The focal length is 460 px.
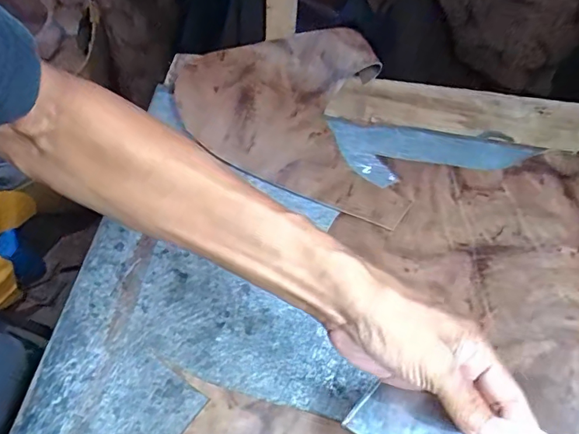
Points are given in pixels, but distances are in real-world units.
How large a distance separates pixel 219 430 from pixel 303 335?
10.8 cm

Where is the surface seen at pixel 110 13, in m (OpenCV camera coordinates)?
(-0.497, -0.567, 1.270)

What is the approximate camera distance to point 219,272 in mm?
452

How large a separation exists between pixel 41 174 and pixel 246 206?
14.1cm

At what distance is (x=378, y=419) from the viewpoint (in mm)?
299

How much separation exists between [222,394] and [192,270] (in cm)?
12.3

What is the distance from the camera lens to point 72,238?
144.7cm

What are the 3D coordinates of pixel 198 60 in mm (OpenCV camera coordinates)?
(-114, -195, 569)

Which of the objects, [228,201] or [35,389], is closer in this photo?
[228,201]

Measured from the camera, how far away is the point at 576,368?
0.414 m

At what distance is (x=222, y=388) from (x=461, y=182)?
346 mm

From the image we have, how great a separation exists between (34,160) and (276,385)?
0.262 metres

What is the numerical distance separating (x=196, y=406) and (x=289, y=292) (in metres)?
0.165

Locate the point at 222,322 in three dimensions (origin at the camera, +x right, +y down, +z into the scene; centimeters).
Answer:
(-6.3, 9.9, 42.7)

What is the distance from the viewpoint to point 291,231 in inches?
10.95

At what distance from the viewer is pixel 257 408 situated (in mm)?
382

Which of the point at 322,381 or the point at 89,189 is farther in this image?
the point at 322,381

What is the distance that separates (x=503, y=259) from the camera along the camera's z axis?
0.476 m

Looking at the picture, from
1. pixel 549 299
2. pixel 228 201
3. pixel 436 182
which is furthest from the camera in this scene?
pixel 436 182

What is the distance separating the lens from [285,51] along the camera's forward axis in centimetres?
59.0

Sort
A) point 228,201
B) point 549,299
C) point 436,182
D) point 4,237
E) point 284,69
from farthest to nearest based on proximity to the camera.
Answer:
1. point 4,237
2. point 284,69
3. point 436,182
4. point 549,299
5. point 228,201

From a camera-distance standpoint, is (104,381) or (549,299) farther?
(549,299)

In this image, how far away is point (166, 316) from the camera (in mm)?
425
